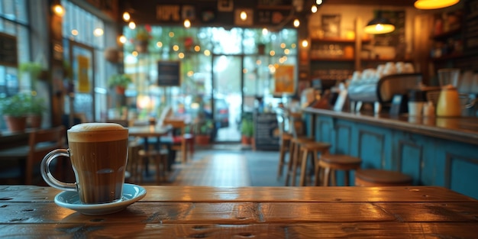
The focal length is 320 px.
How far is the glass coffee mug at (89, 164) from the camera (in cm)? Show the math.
Edge pixels: (40, 163), (127, 163)
Actual size ≈ 18.5 cm
Size in pixels = 127 - 40 = 87 px
Distance from the camera = focal length × actual size / size in pixels = 320 × 18.5 / 87 = 68.0 cm
